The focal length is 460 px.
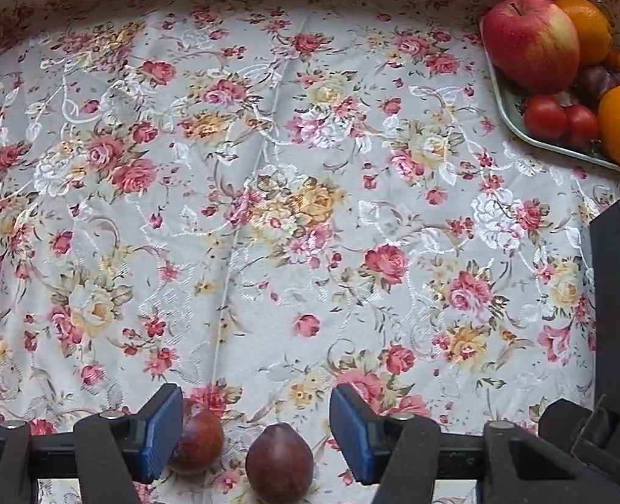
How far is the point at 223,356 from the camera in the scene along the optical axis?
0.786 ft

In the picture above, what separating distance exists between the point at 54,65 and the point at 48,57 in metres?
0.015

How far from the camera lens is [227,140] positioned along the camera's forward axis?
0.289 m

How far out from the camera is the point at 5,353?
220mm

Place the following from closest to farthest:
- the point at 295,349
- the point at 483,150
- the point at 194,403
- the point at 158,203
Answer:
1. the point at 194,403
2. the point at 295,349
3. the point at 158,203
4. the point at 483,150

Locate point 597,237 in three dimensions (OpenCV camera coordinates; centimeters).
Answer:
(20.3, -1.4, 27.6)

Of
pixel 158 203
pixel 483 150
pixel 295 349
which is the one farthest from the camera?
pixel 483 150

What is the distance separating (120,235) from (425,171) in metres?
0.197

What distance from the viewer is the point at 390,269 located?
0.265 meters

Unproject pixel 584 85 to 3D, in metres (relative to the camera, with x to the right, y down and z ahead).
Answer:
(0.236, -0.144, 0.320)

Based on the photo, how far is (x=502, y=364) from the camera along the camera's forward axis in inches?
9.86

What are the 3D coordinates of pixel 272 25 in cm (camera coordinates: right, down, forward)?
(-2.6, -18.1, 33.2)

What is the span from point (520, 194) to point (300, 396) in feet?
0.657

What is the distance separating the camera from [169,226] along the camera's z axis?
0.264 meters

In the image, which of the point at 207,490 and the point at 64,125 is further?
the point at 64,125

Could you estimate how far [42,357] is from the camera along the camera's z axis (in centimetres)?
22.9

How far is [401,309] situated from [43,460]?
0.209 m

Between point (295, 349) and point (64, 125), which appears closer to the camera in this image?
point (295, 349)

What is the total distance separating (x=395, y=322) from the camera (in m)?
0.254

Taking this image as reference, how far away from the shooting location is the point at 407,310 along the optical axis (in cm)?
25.7

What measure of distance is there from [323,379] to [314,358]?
0.042 feet

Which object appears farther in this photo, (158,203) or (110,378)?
(158,203)

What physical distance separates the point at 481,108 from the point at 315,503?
0.951 ft
